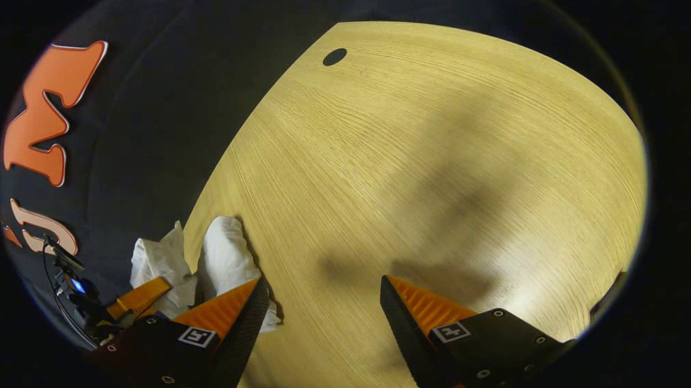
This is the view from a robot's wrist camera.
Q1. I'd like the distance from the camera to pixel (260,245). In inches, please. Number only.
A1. 12.2

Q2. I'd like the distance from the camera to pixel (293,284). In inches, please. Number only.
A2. 9.9

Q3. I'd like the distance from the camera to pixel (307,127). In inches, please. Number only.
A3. 12.7

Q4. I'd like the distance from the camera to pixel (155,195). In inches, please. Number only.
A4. 16.3

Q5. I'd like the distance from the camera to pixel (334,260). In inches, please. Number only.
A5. 9.0

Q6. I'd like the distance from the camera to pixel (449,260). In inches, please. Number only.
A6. 6.4

